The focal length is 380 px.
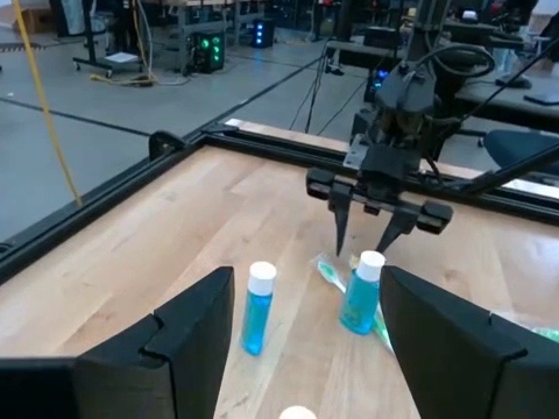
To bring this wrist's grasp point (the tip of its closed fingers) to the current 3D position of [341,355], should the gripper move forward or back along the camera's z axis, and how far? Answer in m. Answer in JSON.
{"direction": "forward", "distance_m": 0.251}

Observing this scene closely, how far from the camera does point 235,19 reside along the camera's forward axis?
18.452 ft

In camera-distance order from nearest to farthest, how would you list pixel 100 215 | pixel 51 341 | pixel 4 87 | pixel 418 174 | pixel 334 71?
1. pixel 51 341
2. pixel 100 215
3. pixel 418 174
4. pixel 334 71
5. pixel 4 87

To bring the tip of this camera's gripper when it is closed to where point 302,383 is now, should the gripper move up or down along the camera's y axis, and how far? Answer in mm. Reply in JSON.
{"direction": "down", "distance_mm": 133}

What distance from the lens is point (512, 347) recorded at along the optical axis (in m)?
0.063

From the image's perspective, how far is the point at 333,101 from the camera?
153.22 inches

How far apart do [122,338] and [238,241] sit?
43.6 cm

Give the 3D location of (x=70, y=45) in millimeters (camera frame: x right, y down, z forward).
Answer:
(-2876, -2249, 5097)

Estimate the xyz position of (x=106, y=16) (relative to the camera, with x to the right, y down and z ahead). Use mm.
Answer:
(-2008, -2236, 4317)

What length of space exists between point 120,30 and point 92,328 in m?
4.939

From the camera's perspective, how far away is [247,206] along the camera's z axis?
577 millimetres

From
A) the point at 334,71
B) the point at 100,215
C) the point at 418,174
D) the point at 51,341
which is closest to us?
the point at 51,341

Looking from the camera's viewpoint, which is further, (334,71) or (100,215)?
(334,71)

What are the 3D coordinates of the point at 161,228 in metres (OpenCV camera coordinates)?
(-0.159, 0.026, 0.502)

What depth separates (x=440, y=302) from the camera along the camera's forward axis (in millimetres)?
81

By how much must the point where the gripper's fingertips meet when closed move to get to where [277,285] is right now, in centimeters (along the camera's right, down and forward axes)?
(-1.0, 6.8, 32.5)

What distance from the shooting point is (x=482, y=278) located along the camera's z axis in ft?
1.595

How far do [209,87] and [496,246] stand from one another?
4.067 metres

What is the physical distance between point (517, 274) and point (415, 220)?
177 mm

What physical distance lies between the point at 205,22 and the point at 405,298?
5308 mm

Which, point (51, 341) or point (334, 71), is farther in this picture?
point (334, 71)

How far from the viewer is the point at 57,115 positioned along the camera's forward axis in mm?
3055

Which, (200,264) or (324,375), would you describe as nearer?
(324,375)

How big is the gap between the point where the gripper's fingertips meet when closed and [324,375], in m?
0.268

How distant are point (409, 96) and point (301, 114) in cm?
335.8

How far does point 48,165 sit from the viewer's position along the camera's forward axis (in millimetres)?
2325

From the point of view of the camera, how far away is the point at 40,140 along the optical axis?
2628 millimetres
